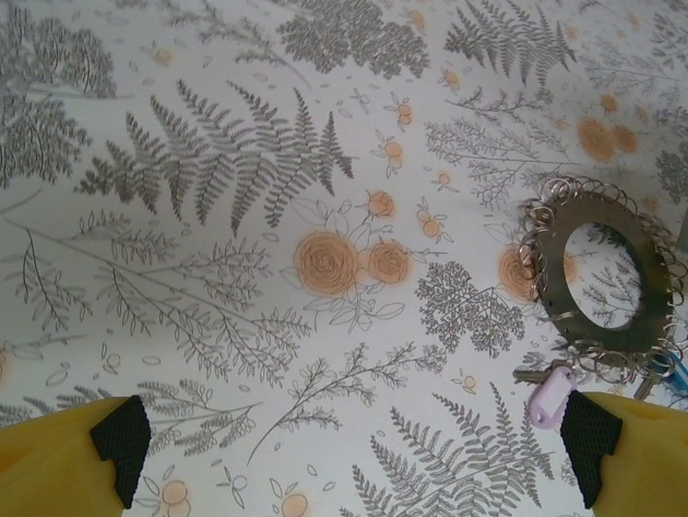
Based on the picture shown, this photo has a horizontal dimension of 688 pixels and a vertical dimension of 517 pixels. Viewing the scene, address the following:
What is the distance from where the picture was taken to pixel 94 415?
8.1cm

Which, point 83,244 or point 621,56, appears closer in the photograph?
point 83,244

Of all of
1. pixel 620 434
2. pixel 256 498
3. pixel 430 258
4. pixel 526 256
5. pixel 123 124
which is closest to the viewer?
pixel 620 434

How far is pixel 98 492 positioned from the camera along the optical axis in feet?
0.256

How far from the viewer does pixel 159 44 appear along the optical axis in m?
0.258

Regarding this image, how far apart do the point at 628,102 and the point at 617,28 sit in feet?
0.321

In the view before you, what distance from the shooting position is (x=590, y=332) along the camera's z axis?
1.019ft

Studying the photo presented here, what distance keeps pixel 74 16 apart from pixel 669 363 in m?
0.476

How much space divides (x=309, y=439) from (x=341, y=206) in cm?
13.8

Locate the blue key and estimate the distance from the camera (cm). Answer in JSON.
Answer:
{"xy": [676, 371], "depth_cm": 32.8}

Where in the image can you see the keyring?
[547,282]

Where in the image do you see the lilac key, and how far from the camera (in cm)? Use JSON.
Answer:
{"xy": [550, 392], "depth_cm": 28.3}

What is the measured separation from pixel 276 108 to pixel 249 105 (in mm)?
17

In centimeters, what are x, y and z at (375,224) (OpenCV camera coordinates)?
(2.0, -2.2, 27.4)

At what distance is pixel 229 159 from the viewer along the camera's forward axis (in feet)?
0.829

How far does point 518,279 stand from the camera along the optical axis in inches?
11.94

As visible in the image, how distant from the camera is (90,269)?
0.210 metres

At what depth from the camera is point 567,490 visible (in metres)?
0.268

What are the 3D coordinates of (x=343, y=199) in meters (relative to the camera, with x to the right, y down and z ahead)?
(0.000, -0.038, 0.272)
